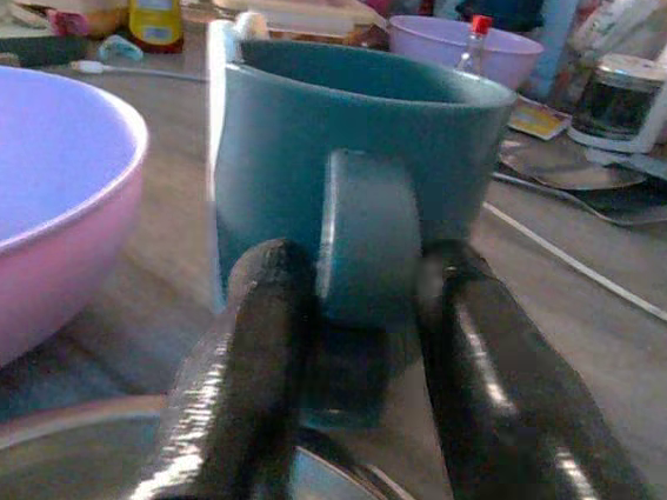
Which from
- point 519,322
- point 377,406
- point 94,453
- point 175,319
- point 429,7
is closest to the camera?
point 519,322

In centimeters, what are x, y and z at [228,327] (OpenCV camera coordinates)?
(-1.5, 1.1, 6.7)

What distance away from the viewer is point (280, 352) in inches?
2.51

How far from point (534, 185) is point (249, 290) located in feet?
1.05

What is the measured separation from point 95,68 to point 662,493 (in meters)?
0.49

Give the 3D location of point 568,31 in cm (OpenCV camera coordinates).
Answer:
(23.8, -22.1, 47.4)

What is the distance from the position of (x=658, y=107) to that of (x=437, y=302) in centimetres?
40.6

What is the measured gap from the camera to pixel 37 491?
0.11 meters

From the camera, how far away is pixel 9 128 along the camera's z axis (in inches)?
7.41

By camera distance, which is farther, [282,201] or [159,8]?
[159,8]

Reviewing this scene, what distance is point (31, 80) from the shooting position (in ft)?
0.60

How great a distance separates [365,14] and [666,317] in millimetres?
376

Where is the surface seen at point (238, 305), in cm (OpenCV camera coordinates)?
(-1.4, 0.8, 7.2)

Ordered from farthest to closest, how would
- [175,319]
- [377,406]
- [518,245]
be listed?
[518,245]
[175,319]
[377,406]

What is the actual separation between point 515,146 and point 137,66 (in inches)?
14.18

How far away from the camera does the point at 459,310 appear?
0.239ft

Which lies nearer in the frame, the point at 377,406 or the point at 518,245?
the point at 377,406

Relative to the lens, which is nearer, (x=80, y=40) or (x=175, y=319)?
(x=175, y=319)

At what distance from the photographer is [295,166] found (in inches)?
4.06

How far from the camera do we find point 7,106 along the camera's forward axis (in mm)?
186

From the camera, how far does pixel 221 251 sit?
13.1cm

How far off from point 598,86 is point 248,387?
440 mm

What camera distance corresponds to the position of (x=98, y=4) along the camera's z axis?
0.46 m
